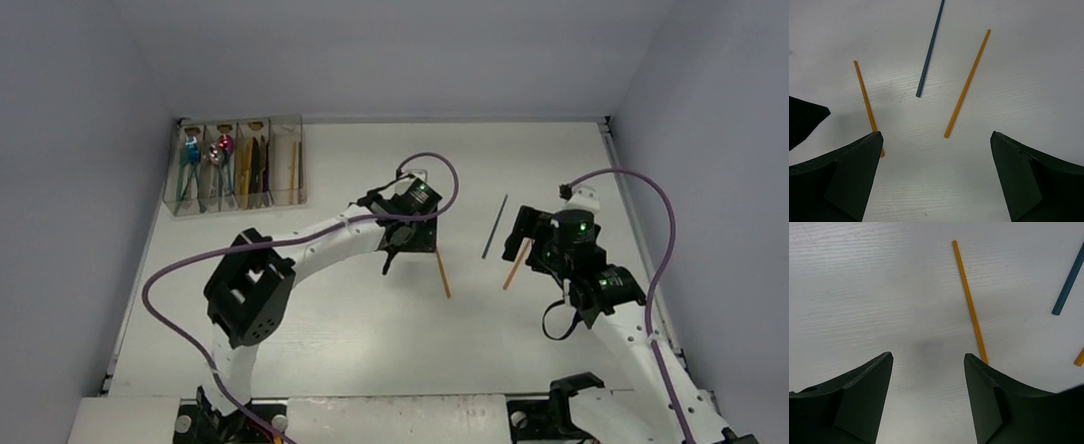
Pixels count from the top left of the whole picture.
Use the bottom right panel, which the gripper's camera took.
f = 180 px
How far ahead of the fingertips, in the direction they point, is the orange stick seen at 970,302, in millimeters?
Around 70 millimeters.

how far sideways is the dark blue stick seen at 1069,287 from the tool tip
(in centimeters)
15.7 centimeters to the right.

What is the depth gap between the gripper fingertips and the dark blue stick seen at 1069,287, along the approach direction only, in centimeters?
Around 9.0 centimeters.

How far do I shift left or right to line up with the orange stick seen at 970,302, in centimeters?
4.4 centimeters to the right.

